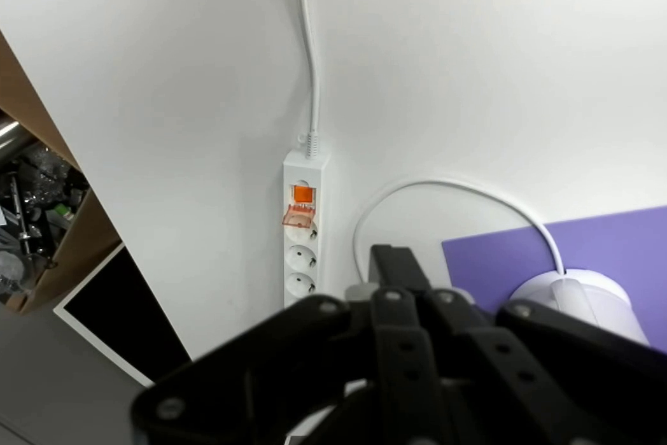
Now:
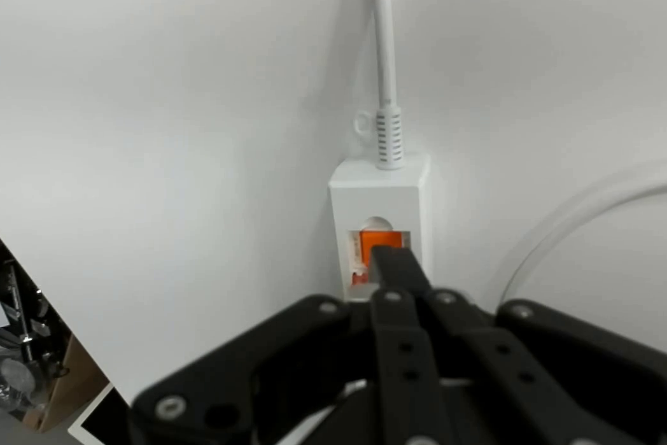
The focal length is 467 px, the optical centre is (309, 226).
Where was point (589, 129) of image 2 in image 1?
[395, 154]
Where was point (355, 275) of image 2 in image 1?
[290, 205]
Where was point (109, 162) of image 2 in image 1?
[162, 130]
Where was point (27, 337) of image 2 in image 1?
[25, 235]
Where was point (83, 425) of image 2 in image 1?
[65, 307]
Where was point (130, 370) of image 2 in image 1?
[148, 252]
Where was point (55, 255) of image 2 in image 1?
[113, 177]
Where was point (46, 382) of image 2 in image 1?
[34, 272]
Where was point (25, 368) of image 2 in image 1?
[17, 260]
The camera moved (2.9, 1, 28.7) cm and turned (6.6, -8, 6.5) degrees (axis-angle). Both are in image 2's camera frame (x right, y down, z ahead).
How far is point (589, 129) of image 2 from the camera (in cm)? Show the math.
In image 1: (395, 154)
Lens distortion: small
With the camera's turn undone = (395, 154) rotated by (-6.6, 8, -6.5) degrees = (457, 194)
Parallax in x = 457 - 589 = -132 px
Pixels from centre = 457 - 309 = 148 px
Depth = (focal length * move right - pixels from centre * move ahead) / parallax = (467 * 2.9 - 148 * 28.7) / (-132) = (1354.3 - 4247.6) / (-132) = -2893.3 / (-132) = 21.9 cm
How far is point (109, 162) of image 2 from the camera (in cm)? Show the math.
In image 1: (162, 130)
Lens distortion: small
With the camera's turn undone = (162, 130) rotated by (-6.6, 8, -6.5) degrees = (226, 200)
Parallax in x = 226 - 109 = 117 px
Pixels from centre = 226 - 309 = -83 px
Depth = (focal length * move right - pixels from centre * move ahead) / parallax = (467 * 2.9 - (-83) * 28.7) / 117 = (1354.3 - (-2382.1)) / 117 = 3736.4 / 117 = 31.9 cm
